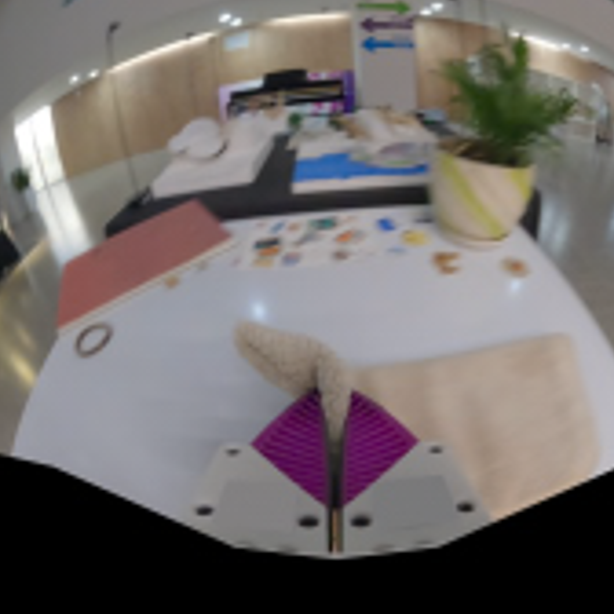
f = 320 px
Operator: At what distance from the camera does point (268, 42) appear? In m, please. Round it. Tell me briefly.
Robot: The z-distance from the camera to point (268, 42) is 3.85 m.
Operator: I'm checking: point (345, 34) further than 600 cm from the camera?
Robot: Nope.
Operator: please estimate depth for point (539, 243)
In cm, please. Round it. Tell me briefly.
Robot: The estimated depth of point (539, 243) from the camera is 174 cm.
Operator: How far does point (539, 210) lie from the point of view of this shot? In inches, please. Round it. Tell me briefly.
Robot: Seen from the camera, point (539, 210) lies at a depth of 26 in.
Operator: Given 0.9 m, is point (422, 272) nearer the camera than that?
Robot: Yep.
